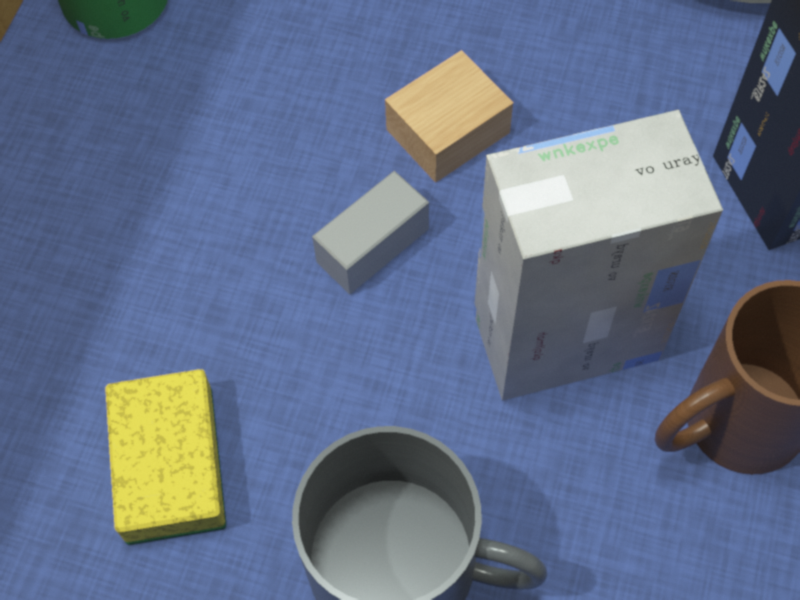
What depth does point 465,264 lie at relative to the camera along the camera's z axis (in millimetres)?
760

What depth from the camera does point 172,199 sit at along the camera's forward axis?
78.4 centimetres

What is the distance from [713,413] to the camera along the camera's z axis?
0.66 m

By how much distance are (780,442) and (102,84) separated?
0.48 meters

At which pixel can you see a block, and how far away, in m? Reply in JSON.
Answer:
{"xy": [448, 116], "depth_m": 0.768}

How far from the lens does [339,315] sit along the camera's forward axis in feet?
2.45

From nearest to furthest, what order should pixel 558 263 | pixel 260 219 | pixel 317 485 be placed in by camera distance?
1. pixel 558 263
2. pixel 317 485
3. pixel 260 219

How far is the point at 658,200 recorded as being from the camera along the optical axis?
22.68 inches

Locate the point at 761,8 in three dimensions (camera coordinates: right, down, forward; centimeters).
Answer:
(24.3, -19.6, 84.2)

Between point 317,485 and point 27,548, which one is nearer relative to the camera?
point 317,485

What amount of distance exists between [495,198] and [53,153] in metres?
0.34

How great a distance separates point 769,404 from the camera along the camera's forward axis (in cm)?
61.2

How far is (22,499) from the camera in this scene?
69.9 centimetres

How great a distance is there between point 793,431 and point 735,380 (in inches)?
1.82

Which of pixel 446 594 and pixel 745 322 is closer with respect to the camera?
pixel 446 594

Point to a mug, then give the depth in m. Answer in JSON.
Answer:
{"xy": [743, 407], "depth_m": 0.630}

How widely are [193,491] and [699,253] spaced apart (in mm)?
291

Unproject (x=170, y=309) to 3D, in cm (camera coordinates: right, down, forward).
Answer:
(-13.8, 0.6, 75.0)

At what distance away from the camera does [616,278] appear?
610 mm
